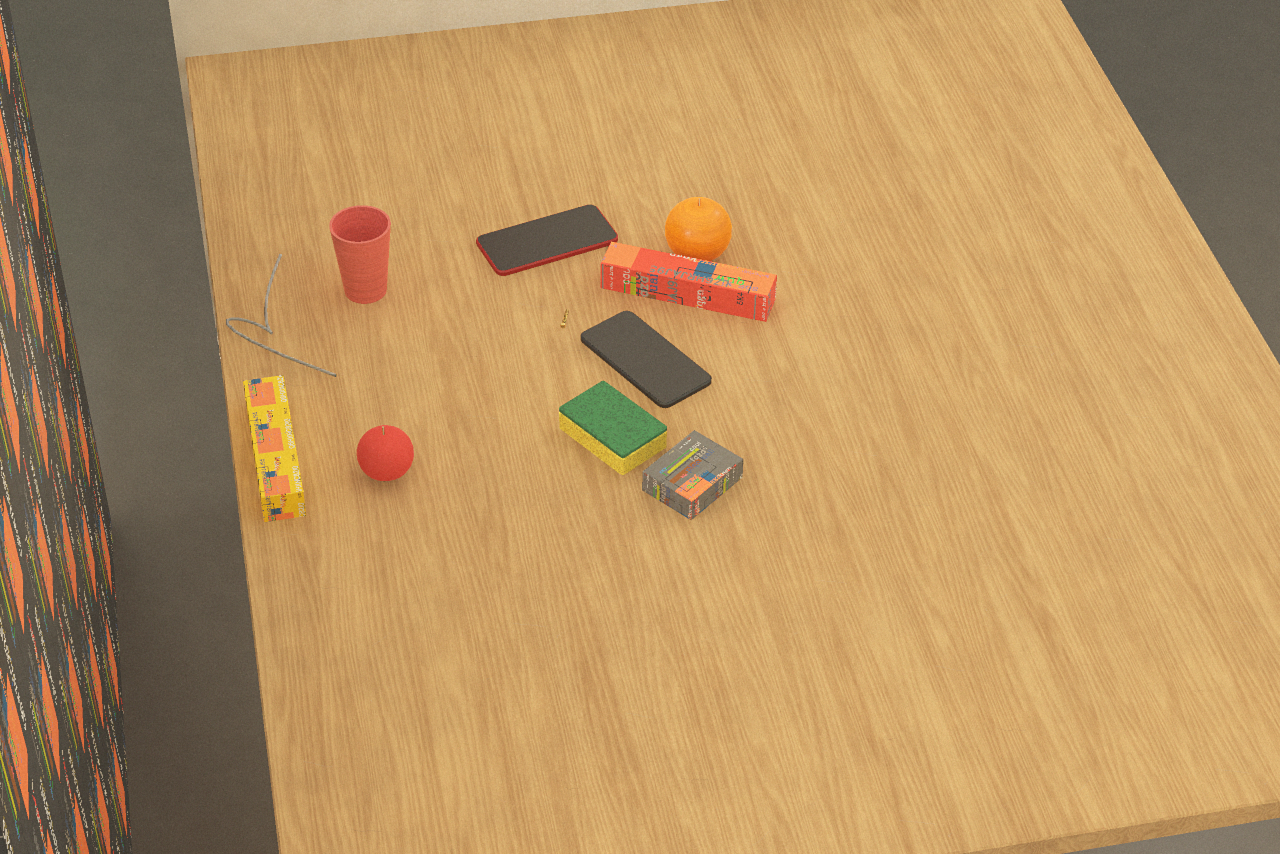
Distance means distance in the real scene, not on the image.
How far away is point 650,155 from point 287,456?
69.6 centimetres

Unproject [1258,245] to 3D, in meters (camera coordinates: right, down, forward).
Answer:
(1.076, -0.316, 4.177)

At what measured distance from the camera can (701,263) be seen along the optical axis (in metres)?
2.756

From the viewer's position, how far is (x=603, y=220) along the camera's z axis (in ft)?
9.383

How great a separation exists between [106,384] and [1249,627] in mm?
2101

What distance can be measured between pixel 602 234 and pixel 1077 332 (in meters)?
0.566

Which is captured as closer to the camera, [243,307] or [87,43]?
[243,307]

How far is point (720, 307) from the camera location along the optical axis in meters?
2.745

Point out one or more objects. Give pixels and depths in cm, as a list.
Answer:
- cup [362, 251]: 269.2 cm
- phone [546, 240]: 283.1 cm

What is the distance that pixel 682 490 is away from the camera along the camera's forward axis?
249.8cm

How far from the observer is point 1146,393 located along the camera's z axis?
104.70 inches

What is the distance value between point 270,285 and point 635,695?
744mm

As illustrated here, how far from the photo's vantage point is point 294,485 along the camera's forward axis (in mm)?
2486

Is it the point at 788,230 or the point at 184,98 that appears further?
the point at 184,98

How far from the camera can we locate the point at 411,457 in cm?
252.7

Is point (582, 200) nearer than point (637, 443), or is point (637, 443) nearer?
point (637, 443)

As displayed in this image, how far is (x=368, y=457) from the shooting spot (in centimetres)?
251.0

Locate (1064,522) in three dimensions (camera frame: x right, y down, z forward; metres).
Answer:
(0.444, 0.100, 2.511)
